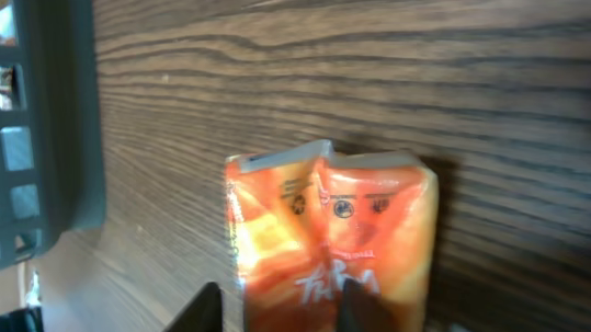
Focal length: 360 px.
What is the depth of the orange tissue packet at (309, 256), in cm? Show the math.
Real size ≈ 4.6 cm
Opposite edges: (235, 256), (431, 256)
Size in the image = 431 - 235 = 196 px
Distance = focal length · real size / size in the image = 360 · 4.6 / 196 = 8.4 cm
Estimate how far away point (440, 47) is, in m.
0.085
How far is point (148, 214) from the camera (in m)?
0.218
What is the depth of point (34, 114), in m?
0.215
